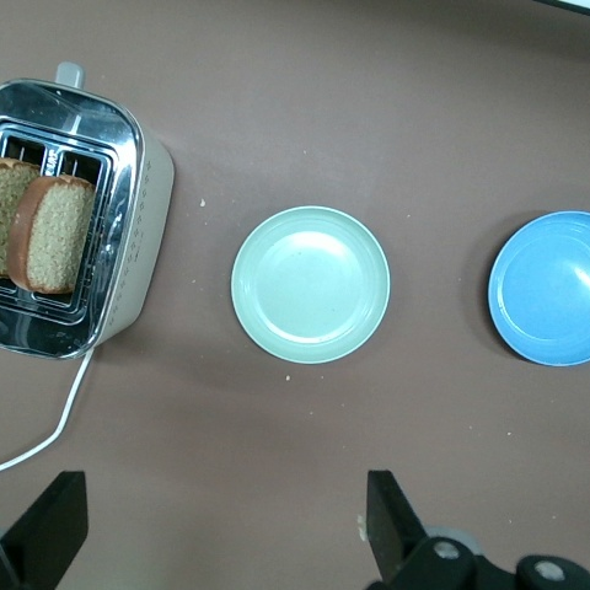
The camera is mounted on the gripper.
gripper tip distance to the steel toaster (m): 0.377
